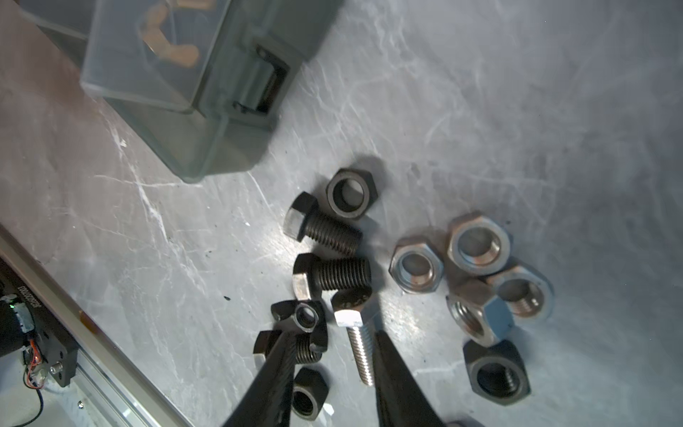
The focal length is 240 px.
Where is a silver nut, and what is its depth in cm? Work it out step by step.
Pixel: (421, 280)
Edge pixels: (409, 293), (425, 238)
Size in the image = sqrt((425 - 409)**2 + (293 - 238)**2) = 57 px
Real size ~ 2.6 cm
Depth = focal length * real size / size in the image = 240 * 2.6 / 57 = 10.9 cm
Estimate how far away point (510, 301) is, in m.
0.111
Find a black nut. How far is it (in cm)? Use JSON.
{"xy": [496, 372], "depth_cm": 11.1}
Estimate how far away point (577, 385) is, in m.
0.109
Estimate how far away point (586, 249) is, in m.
0.100
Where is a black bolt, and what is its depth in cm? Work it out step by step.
Pixel: (307, 221)
Edge pixels: (288, 209), (359, 245)
Size in the image = sqrt((359 - 288)**2 + (245 - 209)**2) = 80 px
Real size ~ 4.0 cm
Depth = focal length * real size / size in the image = 240 * 4.0 / 80 = 12.0 cm
